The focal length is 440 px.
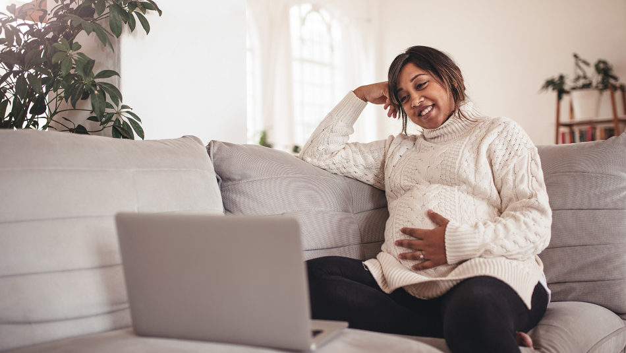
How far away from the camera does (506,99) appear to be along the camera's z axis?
4832 millimetres

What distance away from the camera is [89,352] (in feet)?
2.43

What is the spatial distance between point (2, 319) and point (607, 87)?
4605 millimetres

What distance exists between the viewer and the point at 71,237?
88 cm

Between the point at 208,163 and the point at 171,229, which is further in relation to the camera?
the point at 208,163

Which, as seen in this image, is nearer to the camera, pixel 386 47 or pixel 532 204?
pixel 532 204

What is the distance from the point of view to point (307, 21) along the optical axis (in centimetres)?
548

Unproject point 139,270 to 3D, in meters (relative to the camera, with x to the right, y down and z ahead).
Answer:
(-0.28, 0.15, 0.70)

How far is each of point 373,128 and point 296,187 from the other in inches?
189

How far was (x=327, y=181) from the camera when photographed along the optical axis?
1436 mm

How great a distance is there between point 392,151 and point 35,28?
132cm

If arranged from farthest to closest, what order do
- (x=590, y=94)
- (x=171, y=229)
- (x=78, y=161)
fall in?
(x=590, y=94)
(x=78, y=161)
(x=171, y=229)

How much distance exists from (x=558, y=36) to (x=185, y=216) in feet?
16.1

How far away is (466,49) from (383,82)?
13.2 ft

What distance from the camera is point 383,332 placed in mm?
1092

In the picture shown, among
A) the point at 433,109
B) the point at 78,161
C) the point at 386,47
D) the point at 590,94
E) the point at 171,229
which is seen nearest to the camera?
the point at 171,229

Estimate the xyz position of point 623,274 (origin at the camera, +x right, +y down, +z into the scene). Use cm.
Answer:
(87, 27, 124)

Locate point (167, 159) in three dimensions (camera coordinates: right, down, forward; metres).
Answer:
(-0.37, -0.04, 1.11)

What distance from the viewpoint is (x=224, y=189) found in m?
1.32

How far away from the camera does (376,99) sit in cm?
162

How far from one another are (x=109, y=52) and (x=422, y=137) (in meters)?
1.18

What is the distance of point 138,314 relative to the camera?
0.74 metres

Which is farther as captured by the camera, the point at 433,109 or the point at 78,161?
the point at 433,109
